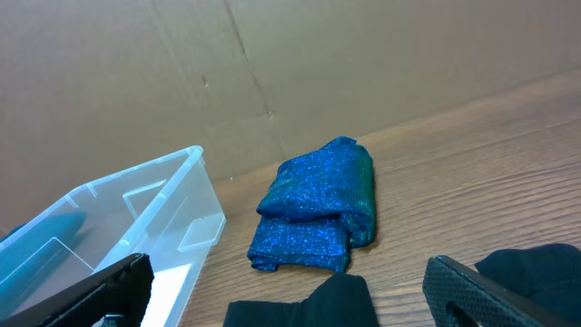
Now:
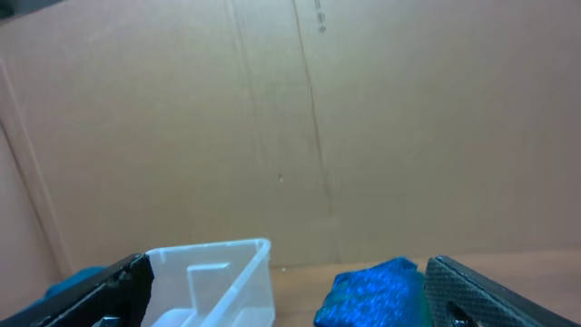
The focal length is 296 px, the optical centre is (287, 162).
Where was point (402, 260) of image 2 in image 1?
[341, 138]
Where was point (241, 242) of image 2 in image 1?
[172, 155]
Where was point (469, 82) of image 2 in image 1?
out of view
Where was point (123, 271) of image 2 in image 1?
on the gripper
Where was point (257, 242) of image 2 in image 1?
[188, 151]
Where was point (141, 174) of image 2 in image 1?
[42, 112]
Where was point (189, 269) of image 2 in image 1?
[125, 196]
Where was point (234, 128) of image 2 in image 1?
[136, 33]
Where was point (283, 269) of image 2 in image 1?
[231, 178]
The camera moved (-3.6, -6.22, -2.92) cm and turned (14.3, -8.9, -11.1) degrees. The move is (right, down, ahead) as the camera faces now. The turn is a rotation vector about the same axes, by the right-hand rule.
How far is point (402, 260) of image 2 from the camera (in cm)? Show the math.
Match in image 1: (341, 138)
Lens distortion: small
Without the rotation = (341, 138) rotated by (-14.3, 8.9, 11.1) degrees = (388, 229)
Disparity in y = 229 − 260 = -31 px
Pixels from centre = 229 − 162 = 67 px
Depth = (focal length × move down − pixels from centre × move ahead) ÷ disparity = (296 × (-6.22) − 67 × (-2.92)) ÷ (-31) = (-1841.12 − (-195.64)) ÷ (-31) = -1645.48 ÷ (-31) = 53.1 cm
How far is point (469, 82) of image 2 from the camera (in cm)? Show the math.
Match in image 1: out of view, so can't triangulate
Depth by eye ≈ 53.3 cm
